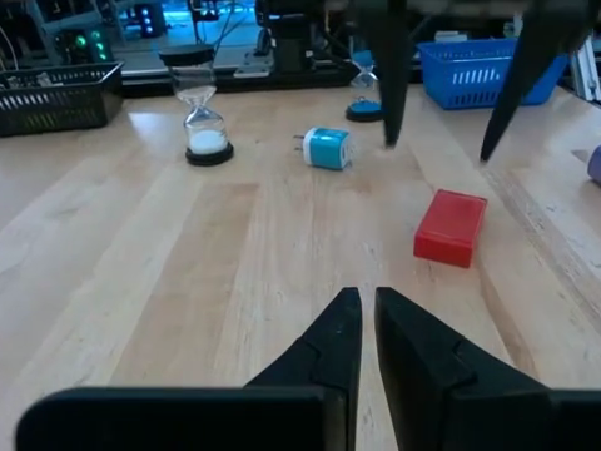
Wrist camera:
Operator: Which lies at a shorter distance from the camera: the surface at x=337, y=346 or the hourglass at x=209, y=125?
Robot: The surface at x=337, y=346.
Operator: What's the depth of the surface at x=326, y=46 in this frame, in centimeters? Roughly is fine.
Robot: Roughly 59 cm.
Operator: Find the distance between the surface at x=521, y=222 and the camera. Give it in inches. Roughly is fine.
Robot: Roughly 11 in.
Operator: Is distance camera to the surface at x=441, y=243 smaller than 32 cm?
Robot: Yes.
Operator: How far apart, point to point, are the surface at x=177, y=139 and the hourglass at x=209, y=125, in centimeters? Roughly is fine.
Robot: Roughly 8 cm.
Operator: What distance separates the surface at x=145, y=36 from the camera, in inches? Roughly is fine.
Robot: Roughly 182 in.
